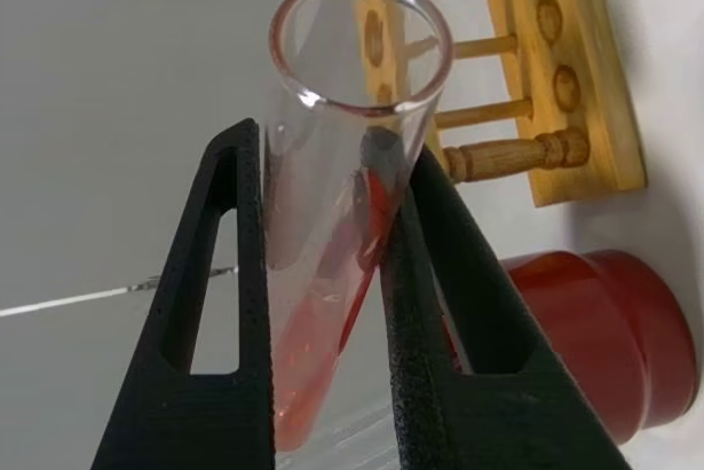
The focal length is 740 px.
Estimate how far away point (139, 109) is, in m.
0.473
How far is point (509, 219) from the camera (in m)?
0.391
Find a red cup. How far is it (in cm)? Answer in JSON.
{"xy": [602, 302], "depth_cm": 26.7}
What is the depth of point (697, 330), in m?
0.262
